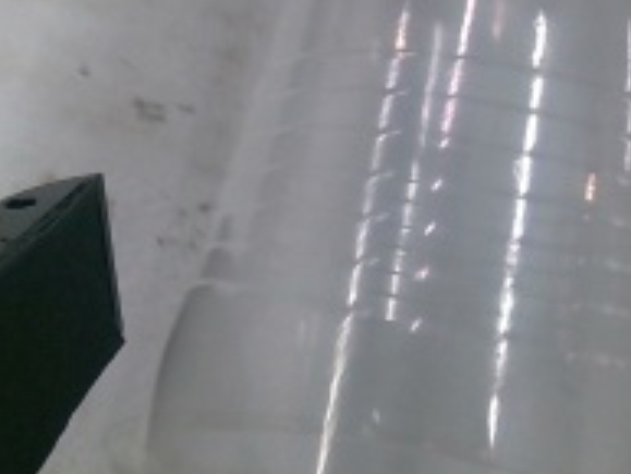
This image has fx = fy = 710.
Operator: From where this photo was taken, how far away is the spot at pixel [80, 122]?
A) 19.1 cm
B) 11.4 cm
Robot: A)
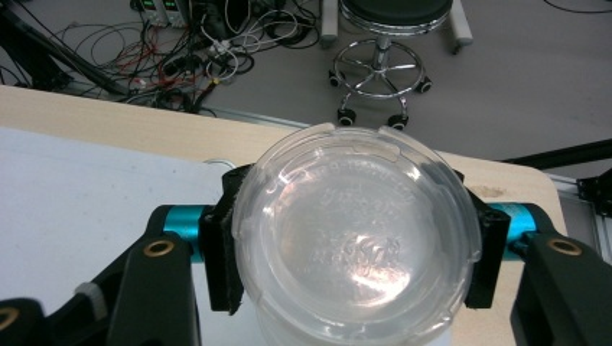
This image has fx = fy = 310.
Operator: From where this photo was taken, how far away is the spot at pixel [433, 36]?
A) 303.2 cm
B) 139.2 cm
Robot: B)
